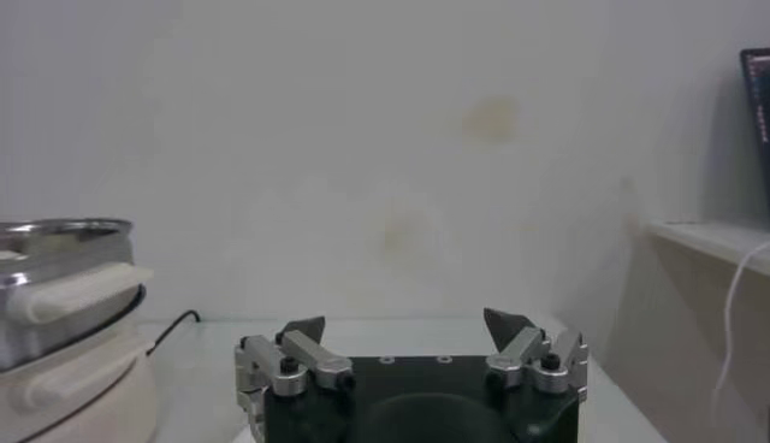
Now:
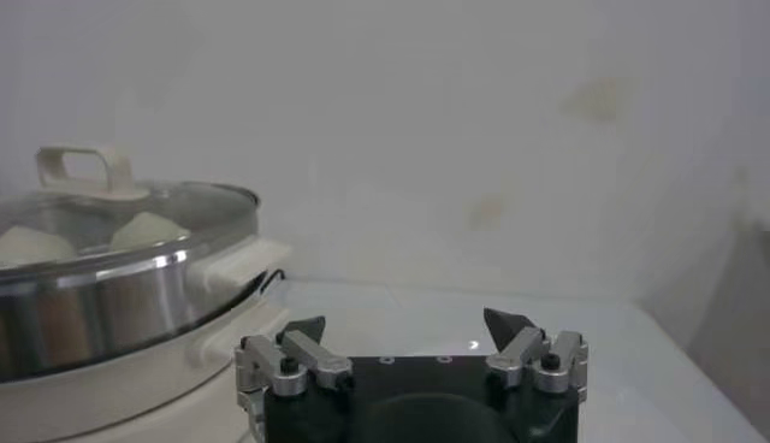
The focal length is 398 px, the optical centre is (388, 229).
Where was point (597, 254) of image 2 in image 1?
[510, 271]
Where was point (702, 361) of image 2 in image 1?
[622, 370]
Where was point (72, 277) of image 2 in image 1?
out of view
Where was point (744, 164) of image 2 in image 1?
[627, 175]
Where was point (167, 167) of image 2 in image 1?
[68, 210]
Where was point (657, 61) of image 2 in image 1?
[538, 85]
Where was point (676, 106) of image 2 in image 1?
[561, 125]
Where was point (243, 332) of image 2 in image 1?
[88, 368]
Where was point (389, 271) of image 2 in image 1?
[307, 304]
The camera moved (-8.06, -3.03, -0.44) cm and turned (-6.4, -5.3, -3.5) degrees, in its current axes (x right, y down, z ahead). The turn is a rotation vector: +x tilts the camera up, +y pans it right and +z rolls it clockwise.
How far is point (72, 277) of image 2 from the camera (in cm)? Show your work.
Match in image 1: out of view, so can't triangulate
Depth by eye ≈ 24.4 cm
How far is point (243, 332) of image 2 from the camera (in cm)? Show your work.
Match in image 1: (88, 368)
Lens distortion: small
Without the rotation = (88, 368) rotated by (6.4, 5.3, 3.5) degrees = (144, 297)
Parallax in x = 144 − 243 = -99 px
Pixels from centre = 144 − 388 = -244 px
Depth = (focal length × move right − pixels from centre × move ahead) ÷ parallax = (398 × (-8.06) − (-244) × (-0.44)) ÷ (-99) = (-3207.88 − 107.36) ÷ (-99) = -3315.24 ÷ (-99) = 33.5 cm
